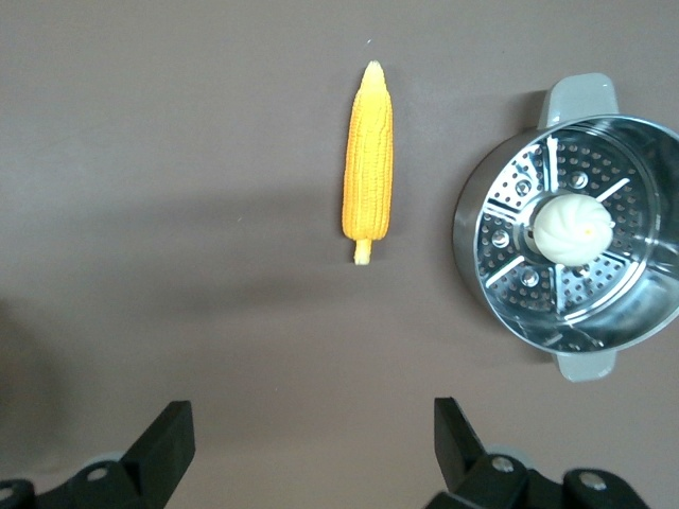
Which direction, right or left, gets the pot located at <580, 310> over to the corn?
Left.
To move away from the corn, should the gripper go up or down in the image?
Down.
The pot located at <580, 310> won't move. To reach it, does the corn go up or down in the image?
Down.
